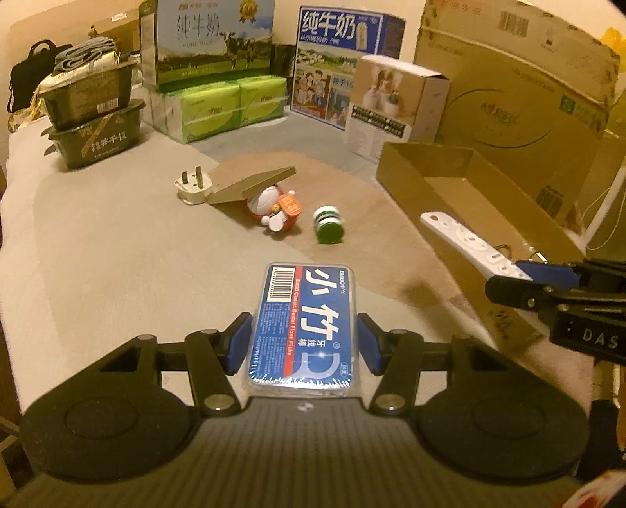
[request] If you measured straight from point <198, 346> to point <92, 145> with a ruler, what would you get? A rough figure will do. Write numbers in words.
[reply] Fifty-two centimetres.
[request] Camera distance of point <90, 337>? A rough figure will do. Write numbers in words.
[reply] Twenty centimetres.
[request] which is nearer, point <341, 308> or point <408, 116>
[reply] Point <341, 308>.
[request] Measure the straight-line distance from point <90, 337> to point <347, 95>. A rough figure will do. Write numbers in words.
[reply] Fifty-nine centimetres.
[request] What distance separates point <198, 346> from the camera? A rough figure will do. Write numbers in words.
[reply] Nine centimetres.
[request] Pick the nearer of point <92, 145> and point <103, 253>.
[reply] Point <103, 253>.
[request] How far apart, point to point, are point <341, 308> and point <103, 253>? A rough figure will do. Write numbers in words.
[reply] Twenty-eight centimetres.
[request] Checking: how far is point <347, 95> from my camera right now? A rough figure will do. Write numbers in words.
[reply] Fifty-four centimetres.
